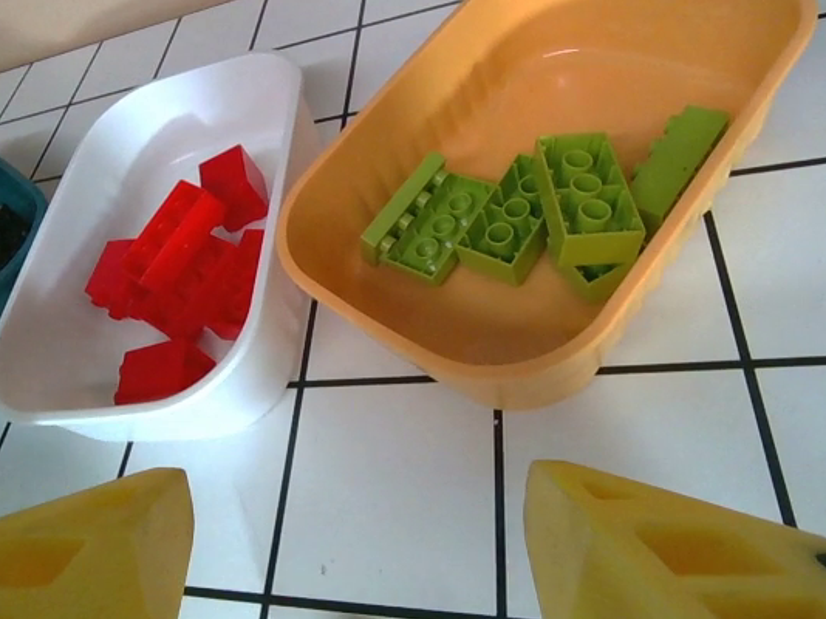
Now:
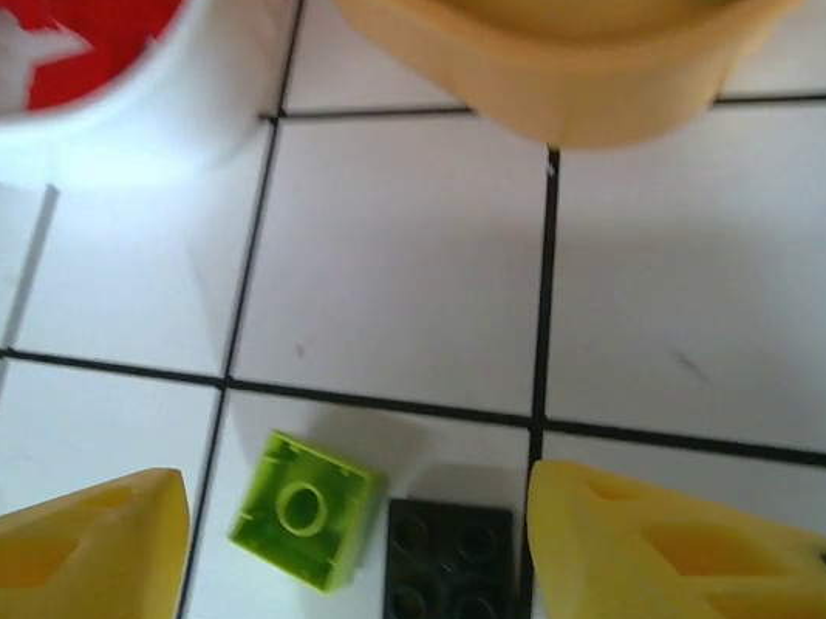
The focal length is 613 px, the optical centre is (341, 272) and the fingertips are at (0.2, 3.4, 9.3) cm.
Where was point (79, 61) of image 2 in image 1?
[158, 348]
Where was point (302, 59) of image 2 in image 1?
[317, 340]
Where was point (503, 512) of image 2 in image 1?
out of view
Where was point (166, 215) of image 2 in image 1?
[218, 462]
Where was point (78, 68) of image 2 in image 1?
[156, 354]
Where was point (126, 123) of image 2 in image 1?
[197, 405]
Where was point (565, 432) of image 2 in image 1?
out of view
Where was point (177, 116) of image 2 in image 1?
[232, 395]
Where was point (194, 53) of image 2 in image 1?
[247, 356]
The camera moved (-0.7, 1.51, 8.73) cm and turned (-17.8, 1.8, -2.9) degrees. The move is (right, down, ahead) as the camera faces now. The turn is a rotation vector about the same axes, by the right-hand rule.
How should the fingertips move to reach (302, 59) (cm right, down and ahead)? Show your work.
In image 1: (317, 340)
Lens distortion: small
With the camera's turn undone = (317, 340) rotated by (17.8, -1.8, 2.9) degrees = (298, 146)
Shift in y = 146 − 59 = 87 px
Pixels from centre = 146 − 272 = -126 px
Depth = (focal length × move down − pixels from centre × move ahead) / shift = (613 × 1.51 − (-126) × 8.73) / 87 = (925.63 − (-1099.98)) / 87 = 2025.61 / 87 = 23.3 cm
Right of the camera = (x − centre x) × depth / focal length = (302 − 341) × 23.3 / 613 = -1.5 cm
Down from the camera = (y − centre y) × depth / focal length = (59 − 272) × 23.3 / 613 = -8.1 cm
From the fingertips = (right, down, depth) − fingertips = (-1.5, -8.1, 23.3) − (0.2, 3.4, 9.3) = (-1.7, -11.5, 14.0) cm
Would closing now pinch that exact spot? no
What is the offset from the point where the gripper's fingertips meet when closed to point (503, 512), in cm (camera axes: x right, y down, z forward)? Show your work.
In image 1: out of view, so can't triangulate
Depth by eye ≈ 15.1 cm
Right of the camera = (x − centre x) × depth / focal length = (503 − 341) × 15.1 / 613 = 4.0 cm
Down from the camera = (y − centre y) × depth / focal length = (512 − 272) × 15.1 / 613 = 5.9 cm
From the fingertips = (right, down, depth) − fingertips = (4.0, 5.9, 15.1) − (0.2, 3.4, 9.3) = (3.8, 2.5, 5.8) cm
Would closing now pinch that exact spot? no
